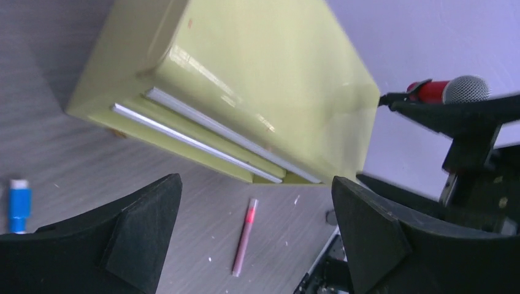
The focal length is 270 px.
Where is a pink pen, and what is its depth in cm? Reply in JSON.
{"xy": [249, 217], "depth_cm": 42.5}
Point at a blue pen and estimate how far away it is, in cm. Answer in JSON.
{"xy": [20, 191], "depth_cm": 21.2}
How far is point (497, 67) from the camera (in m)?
0.534
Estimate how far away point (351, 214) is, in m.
0.118
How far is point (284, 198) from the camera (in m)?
0.513
